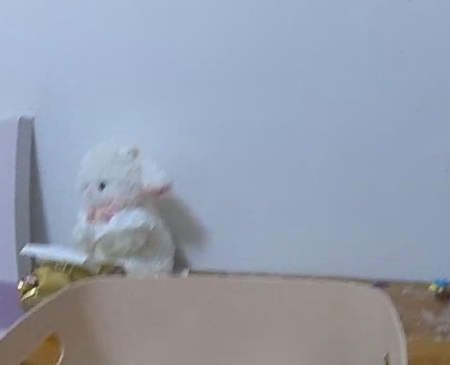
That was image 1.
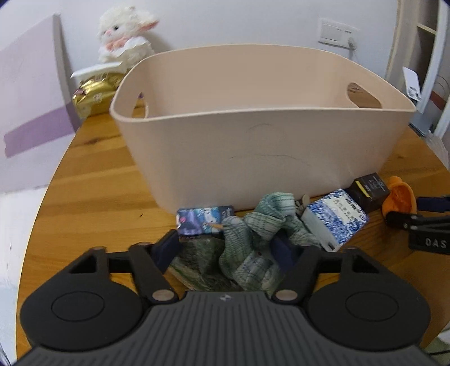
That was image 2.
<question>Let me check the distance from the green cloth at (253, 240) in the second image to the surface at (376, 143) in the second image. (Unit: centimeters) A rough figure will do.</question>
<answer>approx 15 cm</answer>
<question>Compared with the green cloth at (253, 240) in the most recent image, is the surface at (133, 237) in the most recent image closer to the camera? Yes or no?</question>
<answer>No.</answer>
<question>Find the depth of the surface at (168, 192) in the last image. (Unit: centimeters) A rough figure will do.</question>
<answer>I'd say 16 cm.</answer>
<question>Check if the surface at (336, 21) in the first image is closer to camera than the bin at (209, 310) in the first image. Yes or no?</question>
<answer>No.</answer>
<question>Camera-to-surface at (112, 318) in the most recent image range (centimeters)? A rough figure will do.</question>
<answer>Around 4 cm.</answer>
